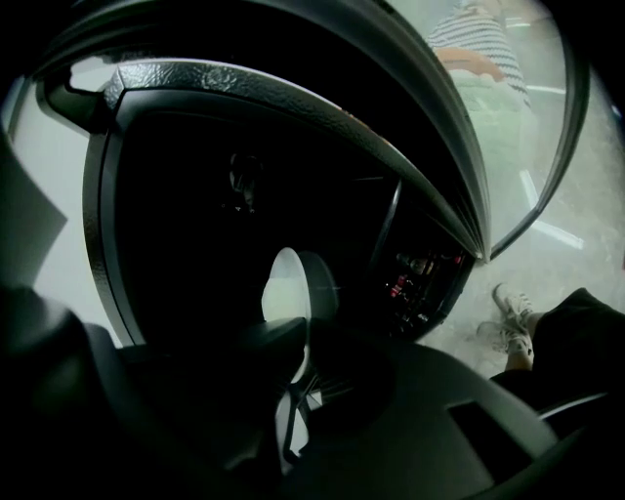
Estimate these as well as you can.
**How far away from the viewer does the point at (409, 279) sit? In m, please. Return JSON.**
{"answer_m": 0.560}

